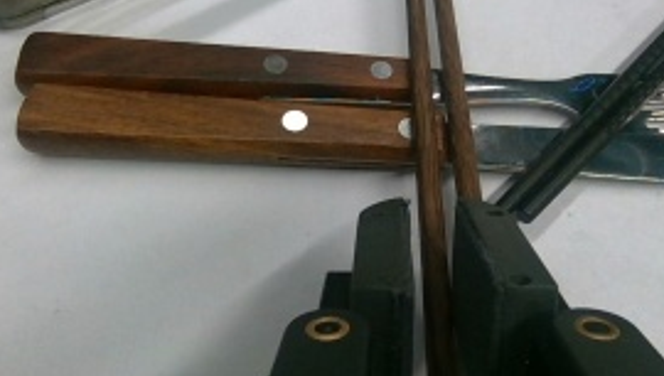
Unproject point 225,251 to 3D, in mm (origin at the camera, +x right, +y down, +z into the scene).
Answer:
(-24, 15, 125)

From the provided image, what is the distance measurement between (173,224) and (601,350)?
97 millimetres

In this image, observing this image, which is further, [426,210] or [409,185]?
[409,185]

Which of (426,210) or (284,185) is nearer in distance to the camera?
(426,210)

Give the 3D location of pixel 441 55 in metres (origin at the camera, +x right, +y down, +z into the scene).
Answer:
(0.031, -0.037, 0.150)

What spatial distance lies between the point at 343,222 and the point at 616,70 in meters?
0.100

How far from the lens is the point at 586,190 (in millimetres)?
135

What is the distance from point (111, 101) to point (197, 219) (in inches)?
1.33

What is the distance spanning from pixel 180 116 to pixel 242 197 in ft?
0.077

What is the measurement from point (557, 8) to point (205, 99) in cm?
11.7

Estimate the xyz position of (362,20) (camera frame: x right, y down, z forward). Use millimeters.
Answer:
(10, -51, 164)

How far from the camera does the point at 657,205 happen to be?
0.134 metres

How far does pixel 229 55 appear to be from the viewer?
5.51 inches

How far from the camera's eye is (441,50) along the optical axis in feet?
0.493

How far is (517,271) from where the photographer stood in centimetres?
7.2

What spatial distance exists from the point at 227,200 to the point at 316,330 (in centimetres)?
6.8

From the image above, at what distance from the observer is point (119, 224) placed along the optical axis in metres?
0.127

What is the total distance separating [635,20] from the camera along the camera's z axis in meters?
0.170

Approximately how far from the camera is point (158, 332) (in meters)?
0.115

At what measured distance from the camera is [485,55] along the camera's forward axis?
0.521ft

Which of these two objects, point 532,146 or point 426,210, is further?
point 532,146
